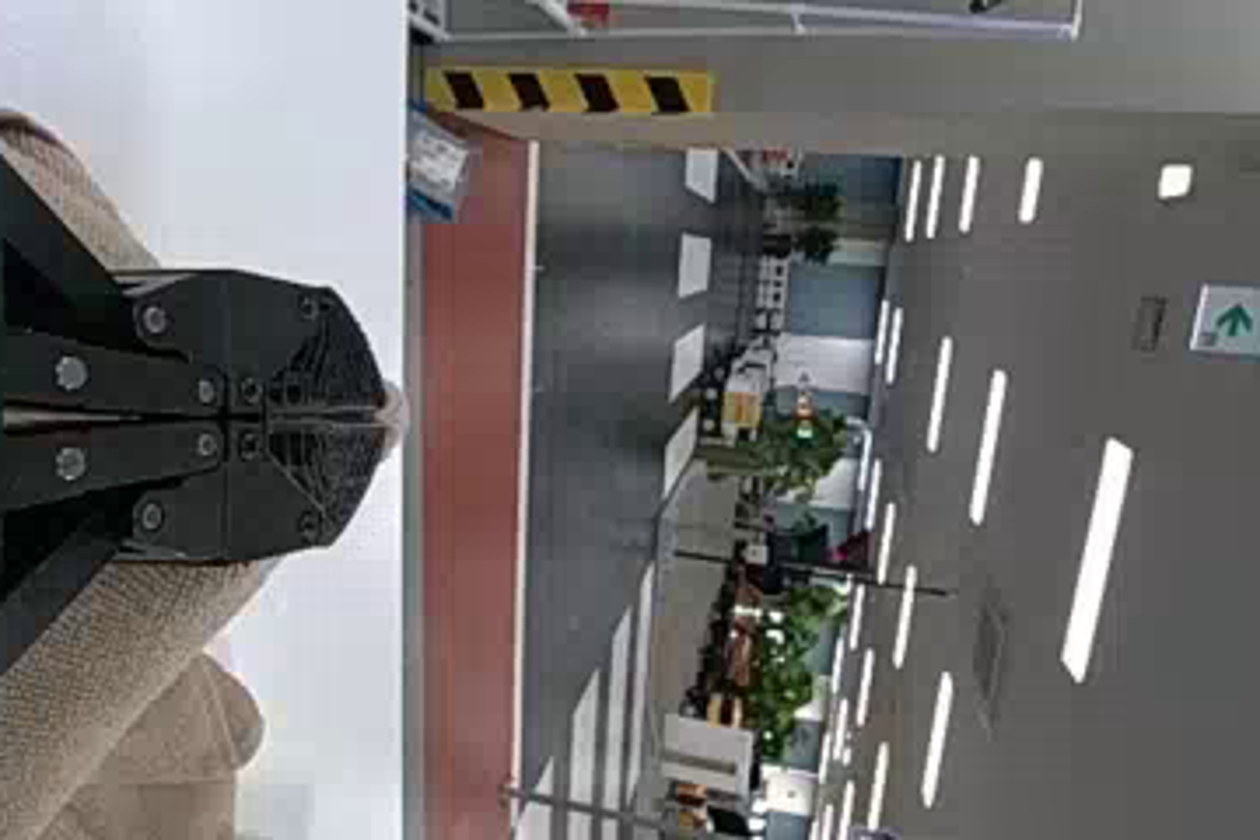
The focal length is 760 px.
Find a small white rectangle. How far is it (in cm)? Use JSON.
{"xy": [1237, 306], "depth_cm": 254.3}
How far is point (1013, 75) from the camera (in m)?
1.74
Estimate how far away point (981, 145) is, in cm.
225.6
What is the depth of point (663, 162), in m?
5.48
